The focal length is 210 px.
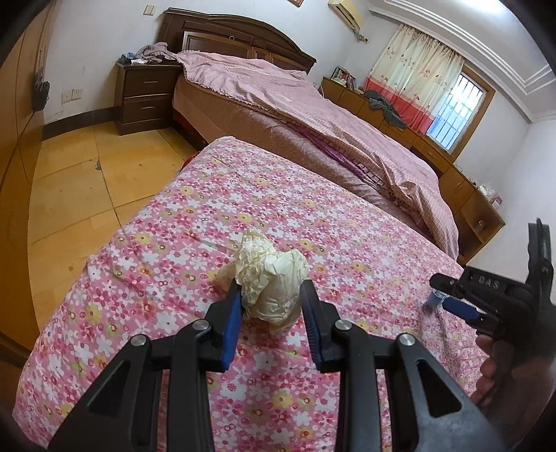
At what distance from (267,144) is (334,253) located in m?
0.763

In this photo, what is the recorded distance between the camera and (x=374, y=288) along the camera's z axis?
0.619 feet

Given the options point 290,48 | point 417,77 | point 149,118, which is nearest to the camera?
point 149,118

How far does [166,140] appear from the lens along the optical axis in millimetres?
1216

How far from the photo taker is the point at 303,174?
0.292 meters

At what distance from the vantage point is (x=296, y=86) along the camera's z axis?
69.52 inches

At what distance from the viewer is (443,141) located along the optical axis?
7.739ft

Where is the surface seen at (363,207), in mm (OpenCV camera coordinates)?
(131, -34, 298)

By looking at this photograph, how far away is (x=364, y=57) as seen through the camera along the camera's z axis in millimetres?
2404

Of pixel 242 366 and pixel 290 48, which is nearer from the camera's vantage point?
pixel 242 366

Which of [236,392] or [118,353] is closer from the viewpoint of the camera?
[118,353]

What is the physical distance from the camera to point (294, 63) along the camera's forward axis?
6.557 ft

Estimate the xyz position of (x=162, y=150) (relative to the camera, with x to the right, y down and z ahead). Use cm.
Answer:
(-69.7, -49.8, 113.2)

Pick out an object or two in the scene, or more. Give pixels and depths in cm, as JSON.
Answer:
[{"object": "crumpled pale-yellow paper wad", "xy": [269, 278], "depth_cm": 10.9}, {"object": "pink quilt", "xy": [312, 115], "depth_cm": 87.2}, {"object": "pink floral bedspread", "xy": [166, 278], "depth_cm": 12.1}, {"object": "dark nightstand", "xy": [146, 97], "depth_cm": 102.3}]

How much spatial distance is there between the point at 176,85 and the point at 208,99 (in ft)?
1.366

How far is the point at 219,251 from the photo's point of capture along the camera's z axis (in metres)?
0.154

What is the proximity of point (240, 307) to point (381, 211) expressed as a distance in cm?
29.4

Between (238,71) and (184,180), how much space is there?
4.917ft
